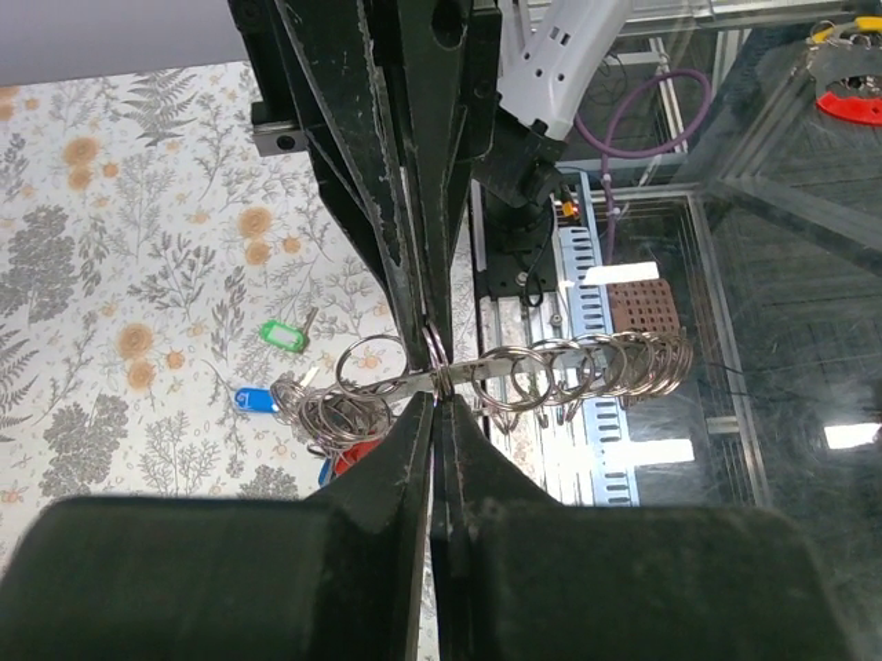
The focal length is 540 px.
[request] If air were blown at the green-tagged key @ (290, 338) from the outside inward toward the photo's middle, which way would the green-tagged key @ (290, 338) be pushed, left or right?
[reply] right
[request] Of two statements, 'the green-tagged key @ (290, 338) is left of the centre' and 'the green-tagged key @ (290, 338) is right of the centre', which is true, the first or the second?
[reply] the first
